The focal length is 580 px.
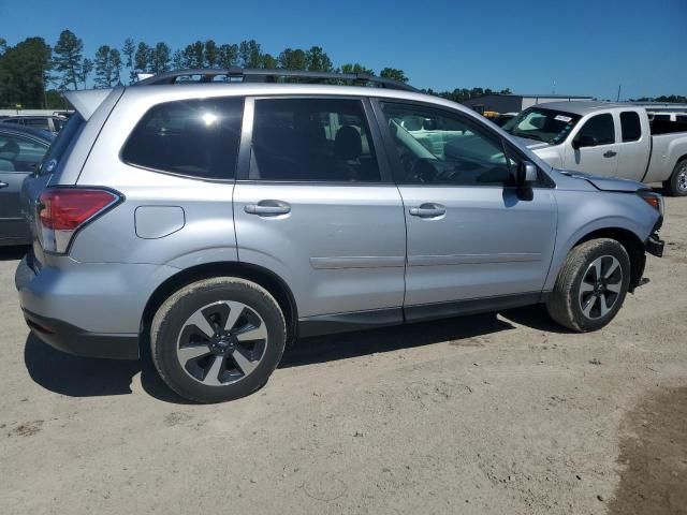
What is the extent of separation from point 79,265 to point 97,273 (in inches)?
3.6

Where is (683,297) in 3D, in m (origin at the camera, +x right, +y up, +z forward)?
(3.22, -0.38, 5.46)

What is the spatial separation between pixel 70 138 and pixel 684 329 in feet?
15.3

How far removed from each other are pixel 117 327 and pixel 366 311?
147cm

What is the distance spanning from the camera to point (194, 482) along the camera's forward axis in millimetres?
2689

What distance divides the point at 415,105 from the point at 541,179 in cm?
107

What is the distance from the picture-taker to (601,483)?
8.82 ft

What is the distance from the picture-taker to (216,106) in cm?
324

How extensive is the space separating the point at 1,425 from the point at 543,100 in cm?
3853

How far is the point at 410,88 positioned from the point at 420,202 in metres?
0.89

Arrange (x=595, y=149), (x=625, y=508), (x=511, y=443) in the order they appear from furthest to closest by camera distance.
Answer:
(x=595, y=149)
(x=511, y=443)
(x=625, y=508)

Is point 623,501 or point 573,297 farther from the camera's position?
point 573,297

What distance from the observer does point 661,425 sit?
10.5 feet

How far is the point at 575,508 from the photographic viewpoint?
2.53 meters

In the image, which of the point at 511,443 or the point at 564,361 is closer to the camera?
the point at 511,443

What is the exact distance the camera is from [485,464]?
112 inches

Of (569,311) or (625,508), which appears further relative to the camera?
(569,311)

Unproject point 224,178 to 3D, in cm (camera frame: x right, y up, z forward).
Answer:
(-65, 44, 318)

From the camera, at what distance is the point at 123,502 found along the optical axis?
100 inches

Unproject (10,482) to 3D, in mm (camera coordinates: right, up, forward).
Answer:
(-1542, -1040, 2666)

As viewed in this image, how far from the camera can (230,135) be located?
325cm

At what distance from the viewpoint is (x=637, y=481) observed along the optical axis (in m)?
2.71

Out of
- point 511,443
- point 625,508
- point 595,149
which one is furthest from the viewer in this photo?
point 595,149
